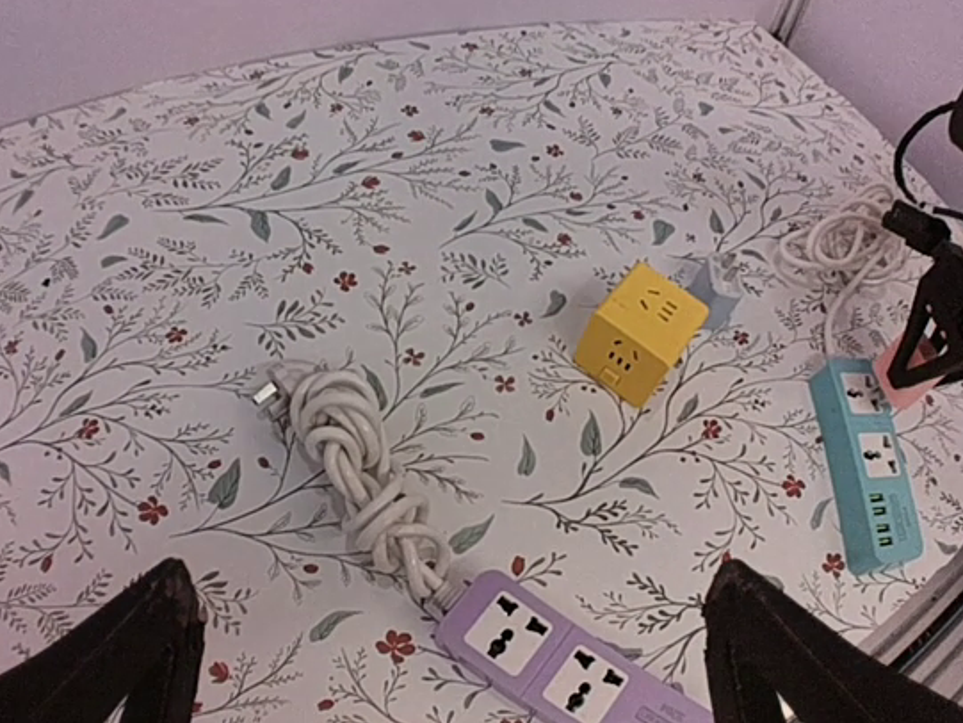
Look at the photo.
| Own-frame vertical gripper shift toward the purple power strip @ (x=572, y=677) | Down |
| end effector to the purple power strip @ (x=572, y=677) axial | 0.092 meters |
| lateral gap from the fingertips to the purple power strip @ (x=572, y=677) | Right by 0.060 meters |
